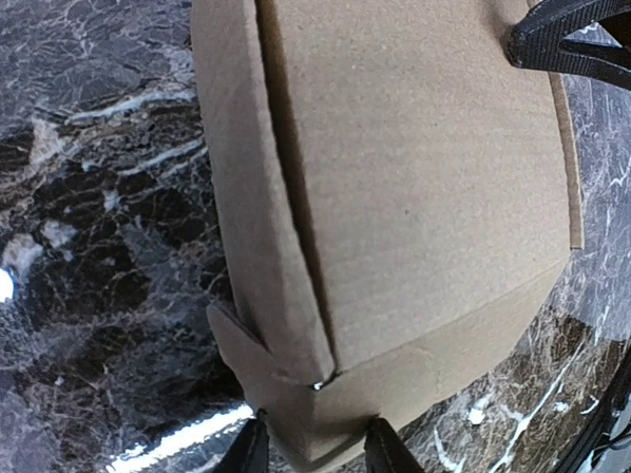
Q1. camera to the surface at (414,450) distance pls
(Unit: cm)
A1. Roughly 15.5 cm from the viewpoint.

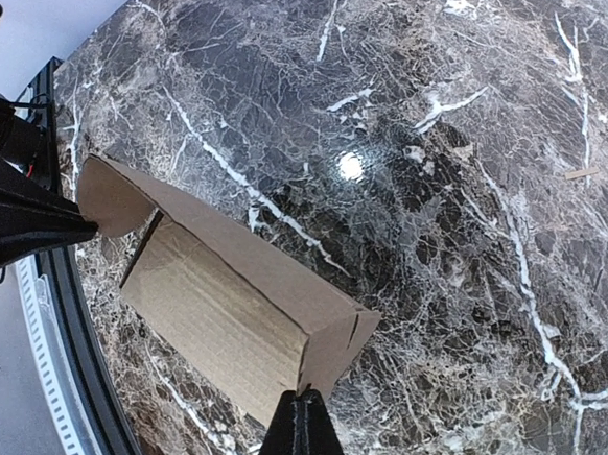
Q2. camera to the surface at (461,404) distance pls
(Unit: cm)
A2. Roughly 19.8 cm from the viewpoint.

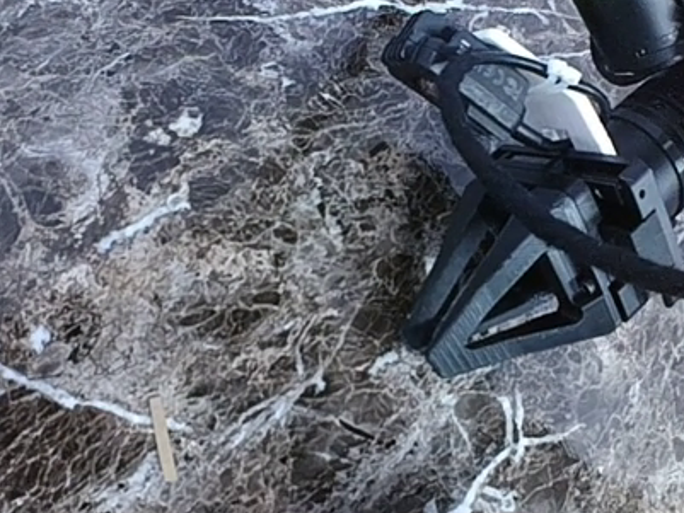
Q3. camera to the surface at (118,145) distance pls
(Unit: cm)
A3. Roughly 22.4 cm from the viewpoint.

